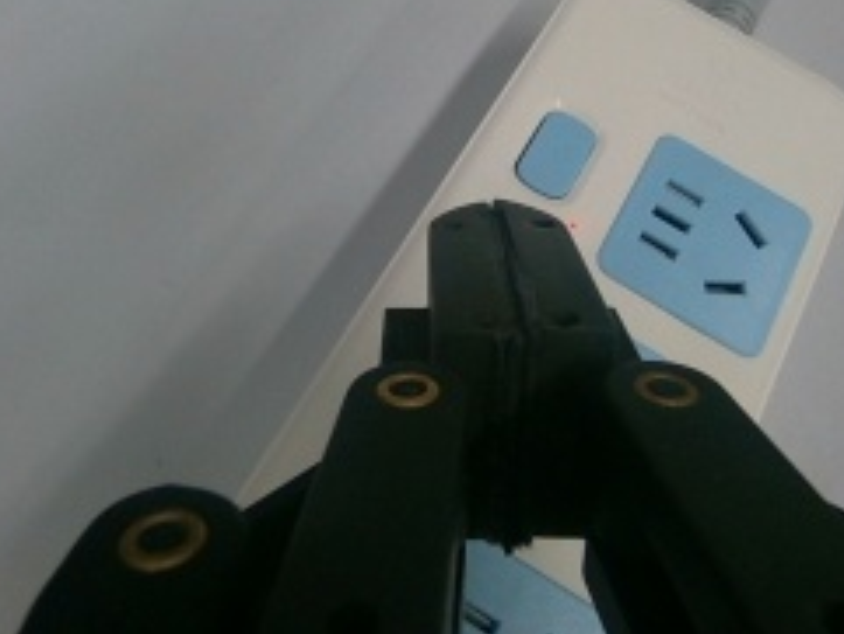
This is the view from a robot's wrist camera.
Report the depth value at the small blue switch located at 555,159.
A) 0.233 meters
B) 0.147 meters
B) 0.147 meters
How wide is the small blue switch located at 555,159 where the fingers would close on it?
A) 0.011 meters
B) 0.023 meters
A) 0.011 meters
